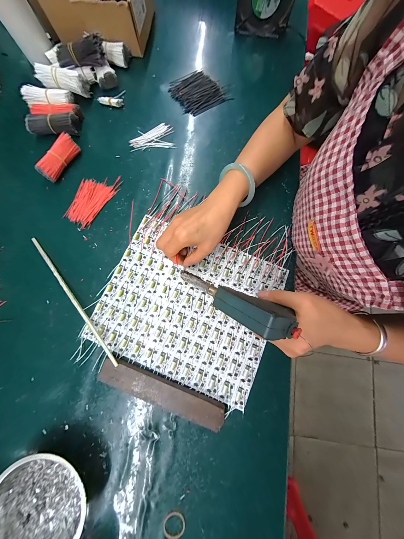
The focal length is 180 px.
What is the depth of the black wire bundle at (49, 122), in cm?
37.6
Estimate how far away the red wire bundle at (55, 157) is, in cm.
35.8
